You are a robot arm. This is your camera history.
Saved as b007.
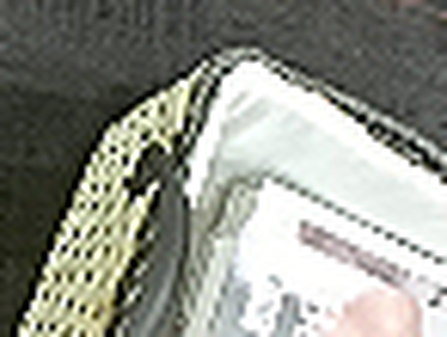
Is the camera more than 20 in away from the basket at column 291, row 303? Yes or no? no
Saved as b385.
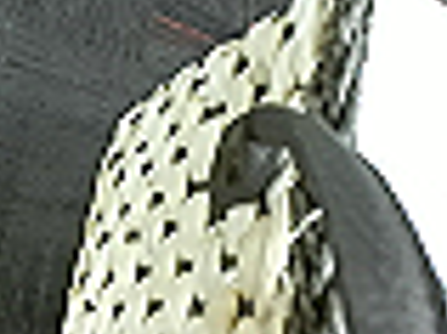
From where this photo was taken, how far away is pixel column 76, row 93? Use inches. about 30.7 in
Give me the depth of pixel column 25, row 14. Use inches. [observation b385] about 30.0 in
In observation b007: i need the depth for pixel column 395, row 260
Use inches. about 16.8 in
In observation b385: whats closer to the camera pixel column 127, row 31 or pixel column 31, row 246 pixel column 31, row 246
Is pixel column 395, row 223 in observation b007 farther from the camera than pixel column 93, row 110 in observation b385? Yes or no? no
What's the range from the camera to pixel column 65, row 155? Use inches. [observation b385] about 29.5 in
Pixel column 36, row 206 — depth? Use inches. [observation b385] about 27.9 in
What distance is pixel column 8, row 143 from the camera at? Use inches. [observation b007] about 15.5 in
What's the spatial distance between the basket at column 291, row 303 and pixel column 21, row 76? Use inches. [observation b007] about 10.1 in
